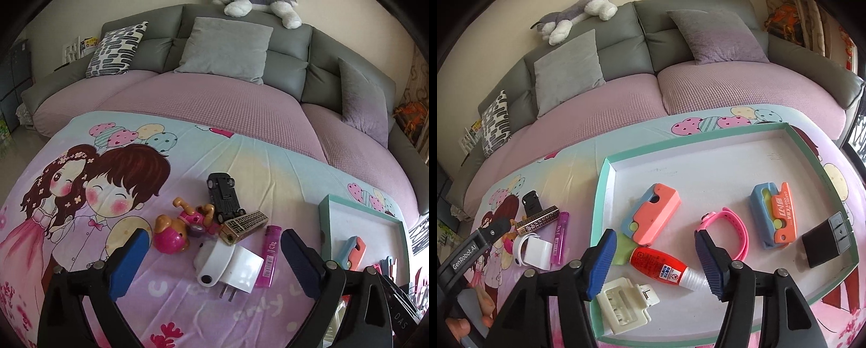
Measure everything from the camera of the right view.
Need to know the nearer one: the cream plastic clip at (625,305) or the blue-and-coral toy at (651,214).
The cream plastic clip
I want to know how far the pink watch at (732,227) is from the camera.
15.5 centimeters
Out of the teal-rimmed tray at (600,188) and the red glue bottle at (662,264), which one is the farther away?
The teal-rimmed tray
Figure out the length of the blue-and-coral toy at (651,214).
6.9 centimeters
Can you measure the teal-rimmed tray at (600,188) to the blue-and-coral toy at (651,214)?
8.1 centimeters
